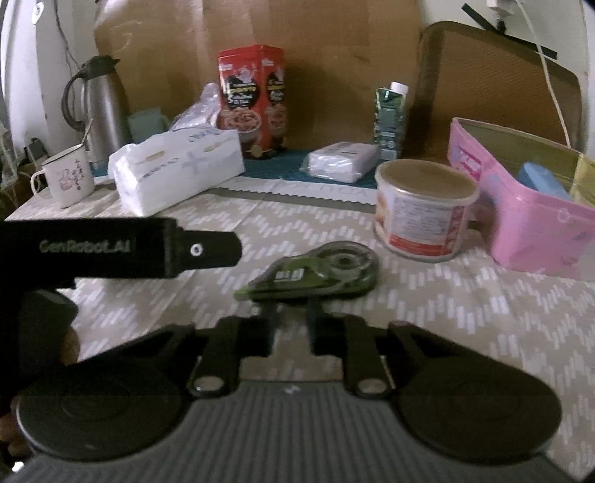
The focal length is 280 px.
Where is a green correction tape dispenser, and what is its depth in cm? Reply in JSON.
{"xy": [316, 271], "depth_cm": 16.3}
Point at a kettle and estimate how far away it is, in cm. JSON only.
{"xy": [100, 107], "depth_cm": 43.6}
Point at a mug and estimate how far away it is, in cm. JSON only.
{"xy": [68, 178], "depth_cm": 32.0}
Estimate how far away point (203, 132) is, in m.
0.313
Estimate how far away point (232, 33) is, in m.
0.418
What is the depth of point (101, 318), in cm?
16.0
